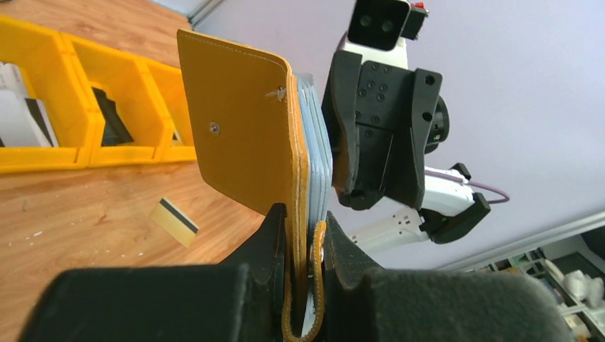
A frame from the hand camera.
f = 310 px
Along the approach axis only, how far from the fingertips to the yellow three-compartment bin at (68, 64)? Roughly is fine. -> ~28 cm
Is the yellow three-compartment bin at (68, 64) sitting left or right of the fingertips? -> left
